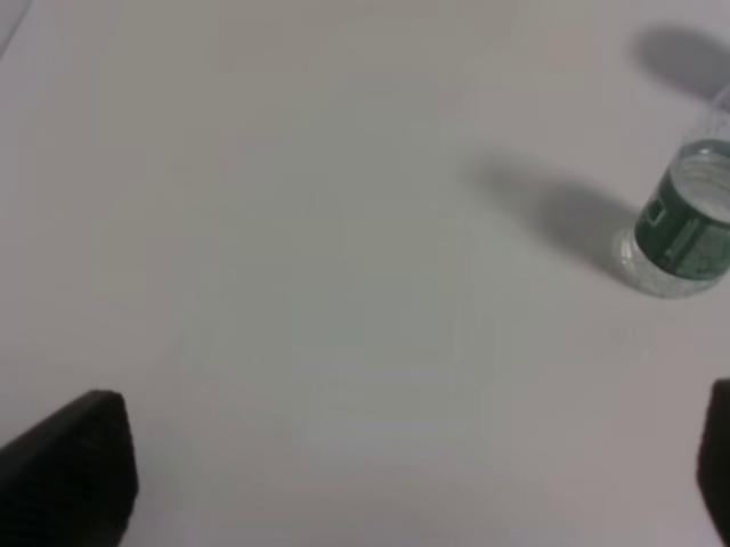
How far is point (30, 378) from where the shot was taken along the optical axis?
340 mm

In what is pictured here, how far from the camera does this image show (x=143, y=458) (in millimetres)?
319

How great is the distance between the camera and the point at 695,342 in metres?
0.36

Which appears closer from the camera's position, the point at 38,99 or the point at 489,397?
the point at 489,397

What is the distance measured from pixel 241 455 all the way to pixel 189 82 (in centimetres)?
26.7

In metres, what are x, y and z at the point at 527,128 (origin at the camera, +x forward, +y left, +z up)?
(0.450, -0.106, 0.091)

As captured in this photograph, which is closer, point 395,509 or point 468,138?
point 395,509

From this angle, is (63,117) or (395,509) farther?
(63,117)

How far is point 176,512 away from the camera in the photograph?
0.30 m

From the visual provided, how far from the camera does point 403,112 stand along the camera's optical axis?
0.46 m

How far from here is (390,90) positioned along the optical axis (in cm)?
46.9

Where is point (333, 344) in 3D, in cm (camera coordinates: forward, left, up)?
(35.5, 1.6, -3.9)

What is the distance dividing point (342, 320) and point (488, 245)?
96 mm

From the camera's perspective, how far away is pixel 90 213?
402 mm

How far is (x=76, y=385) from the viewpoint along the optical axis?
0.34 m

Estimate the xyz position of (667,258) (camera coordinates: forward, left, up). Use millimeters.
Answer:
(344, -149, 6)

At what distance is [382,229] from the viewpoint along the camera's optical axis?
0.40 meters

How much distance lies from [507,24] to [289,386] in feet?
1.07

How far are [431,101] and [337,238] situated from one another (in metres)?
0.13

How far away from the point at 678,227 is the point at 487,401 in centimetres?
12.2

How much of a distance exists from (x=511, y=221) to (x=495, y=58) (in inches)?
5.82
